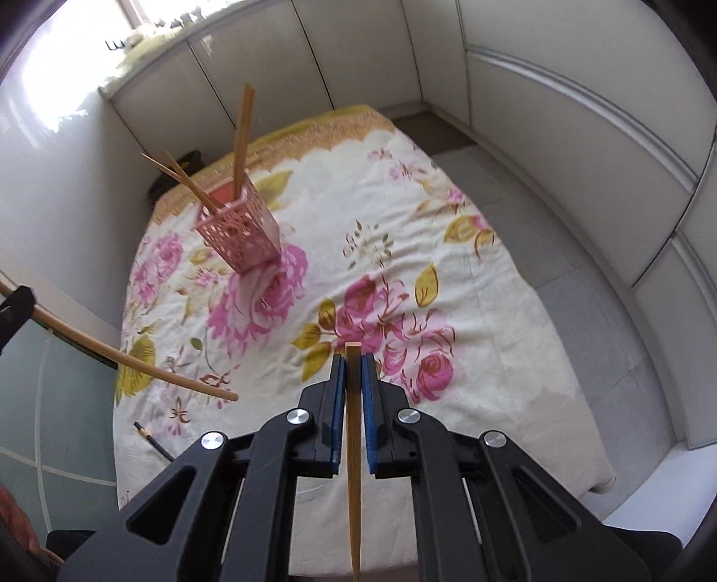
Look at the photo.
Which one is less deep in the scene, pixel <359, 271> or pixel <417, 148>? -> Pixel <359, 271>
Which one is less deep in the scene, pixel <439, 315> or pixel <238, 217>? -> Pixel <439, 315>
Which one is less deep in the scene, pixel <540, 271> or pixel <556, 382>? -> Pixel <556, 382>
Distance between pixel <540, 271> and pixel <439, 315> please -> 49.8 centimeters
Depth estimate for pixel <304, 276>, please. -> 31.9 centimeters
